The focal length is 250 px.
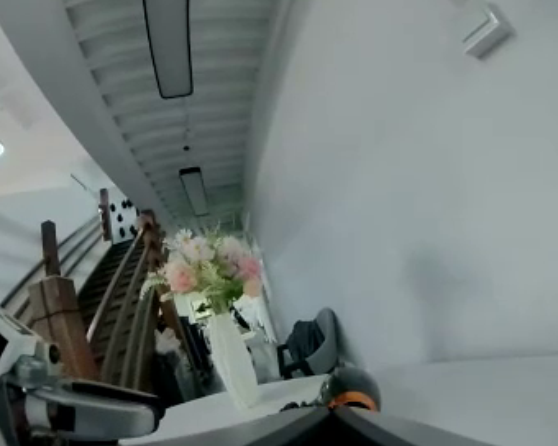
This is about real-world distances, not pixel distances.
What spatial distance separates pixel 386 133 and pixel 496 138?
1.095ft

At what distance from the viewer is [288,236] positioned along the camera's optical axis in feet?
6.051

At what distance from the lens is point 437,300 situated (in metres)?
0.539

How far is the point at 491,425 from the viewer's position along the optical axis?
0.500 ft

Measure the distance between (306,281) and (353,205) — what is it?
0.860 meters

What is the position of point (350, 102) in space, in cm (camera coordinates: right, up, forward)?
(22.3, 41.8, 82.1)

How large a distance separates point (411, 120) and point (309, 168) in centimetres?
70.0

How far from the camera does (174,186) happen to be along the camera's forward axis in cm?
323.7

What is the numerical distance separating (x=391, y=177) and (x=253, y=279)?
0.494 meters

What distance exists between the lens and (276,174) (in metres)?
1.834

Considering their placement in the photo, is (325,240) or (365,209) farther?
(325,240)

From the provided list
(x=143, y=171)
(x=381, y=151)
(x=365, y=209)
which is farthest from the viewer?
(x=143, y=171)

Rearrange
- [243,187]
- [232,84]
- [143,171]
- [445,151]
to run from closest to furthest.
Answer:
[445,151] < [232,84] < [143,171] < [243,187]

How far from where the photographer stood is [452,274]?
488mm

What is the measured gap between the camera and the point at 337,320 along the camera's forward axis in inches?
48.78

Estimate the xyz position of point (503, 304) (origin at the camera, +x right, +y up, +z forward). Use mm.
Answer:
(449, -141, 354)

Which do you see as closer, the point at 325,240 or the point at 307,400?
the point at 307,400

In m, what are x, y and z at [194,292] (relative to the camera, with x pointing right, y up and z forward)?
(-0.146, -0.111, 0.410)

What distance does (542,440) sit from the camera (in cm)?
9.2

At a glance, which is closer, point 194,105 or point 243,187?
point 194,105

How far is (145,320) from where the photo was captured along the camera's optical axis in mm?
2124

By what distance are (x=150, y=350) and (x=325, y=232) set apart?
1946 mm

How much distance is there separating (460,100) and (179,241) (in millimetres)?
610
